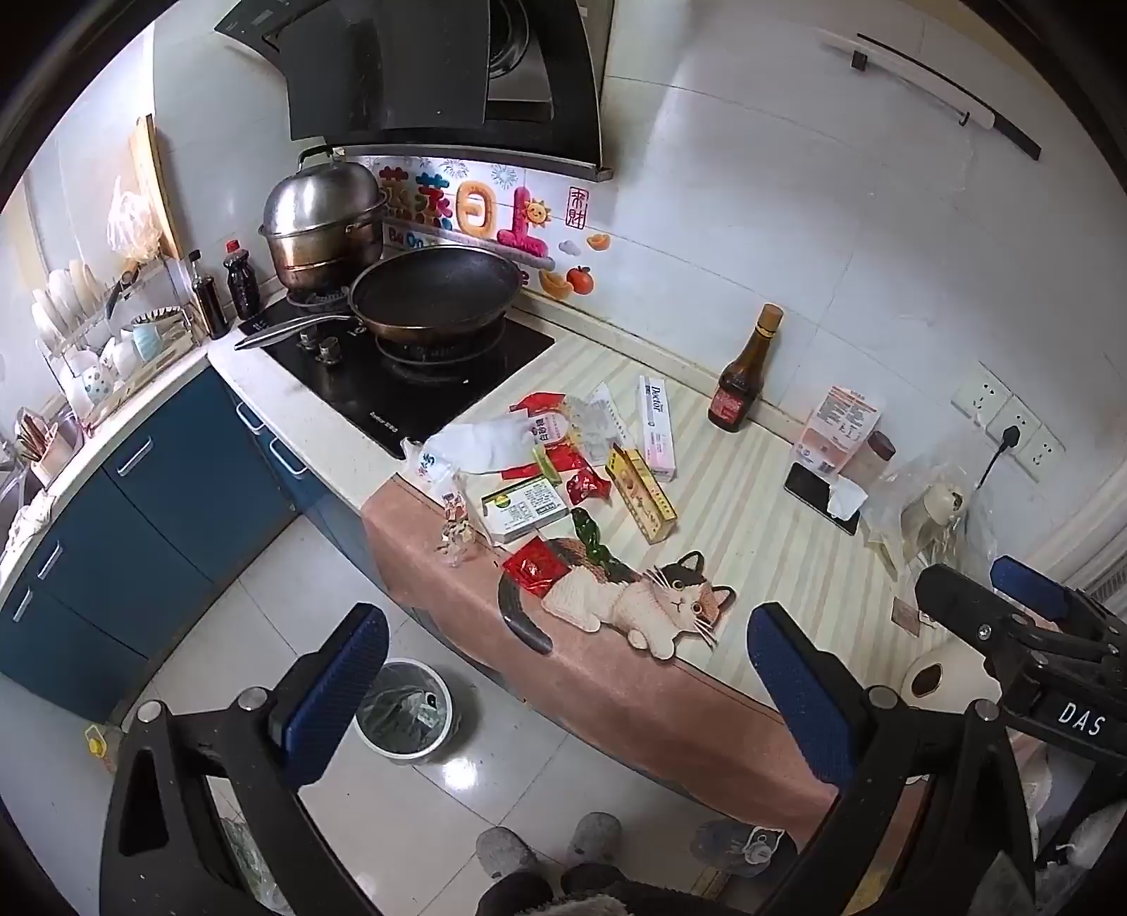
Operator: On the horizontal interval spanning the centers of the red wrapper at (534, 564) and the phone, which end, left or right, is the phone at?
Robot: Right
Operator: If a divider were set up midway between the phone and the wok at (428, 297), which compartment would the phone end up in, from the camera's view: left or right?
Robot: Right
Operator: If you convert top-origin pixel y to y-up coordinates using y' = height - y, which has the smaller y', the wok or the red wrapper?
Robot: The red wrapper
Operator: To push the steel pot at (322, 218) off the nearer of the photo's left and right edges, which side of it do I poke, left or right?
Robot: Right
